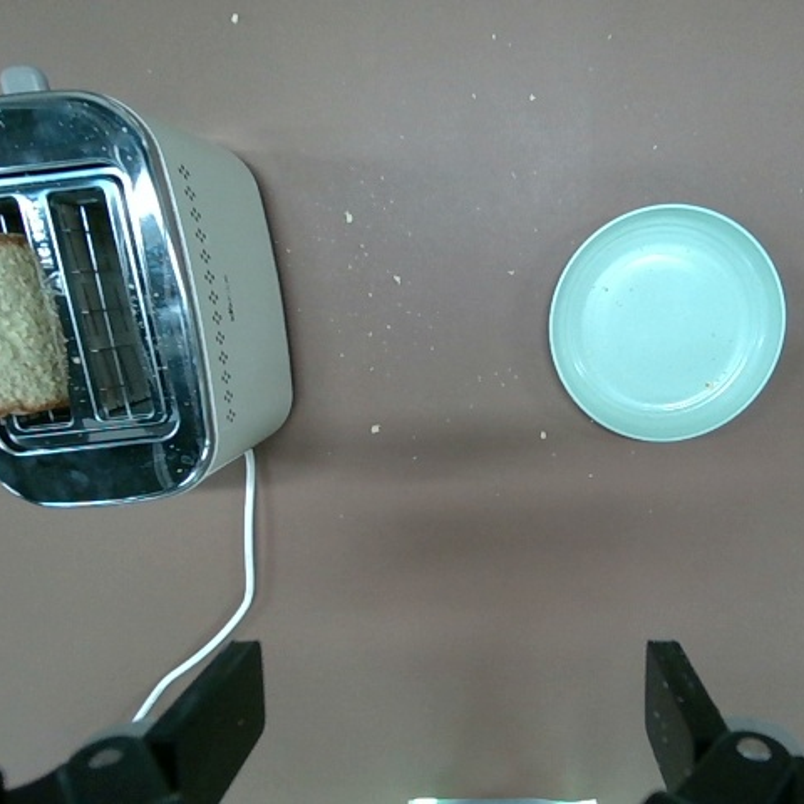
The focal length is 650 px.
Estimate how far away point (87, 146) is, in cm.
36.7
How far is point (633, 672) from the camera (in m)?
0.636
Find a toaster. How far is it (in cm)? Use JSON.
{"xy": [141, 216], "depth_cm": 37.7}
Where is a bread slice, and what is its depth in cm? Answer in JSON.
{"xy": [10, 339], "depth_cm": 38.1}
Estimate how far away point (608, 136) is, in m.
0.536
